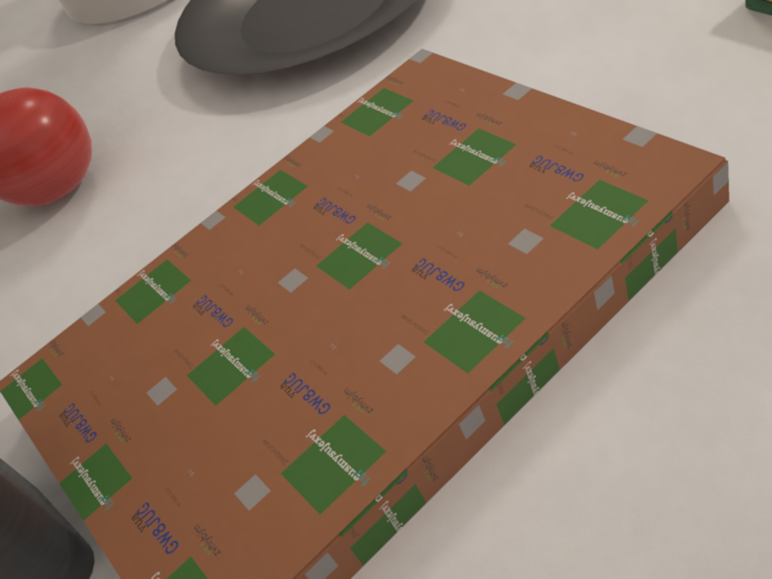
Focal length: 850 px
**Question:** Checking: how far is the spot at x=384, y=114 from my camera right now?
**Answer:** Approximately 371 mm.

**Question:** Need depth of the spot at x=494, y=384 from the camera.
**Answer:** Approximately 260 mm.

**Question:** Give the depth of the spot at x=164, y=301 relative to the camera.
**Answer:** Approximately 333 mm.

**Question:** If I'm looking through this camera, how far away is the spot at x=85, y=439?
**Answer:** Approximately 297 mm.

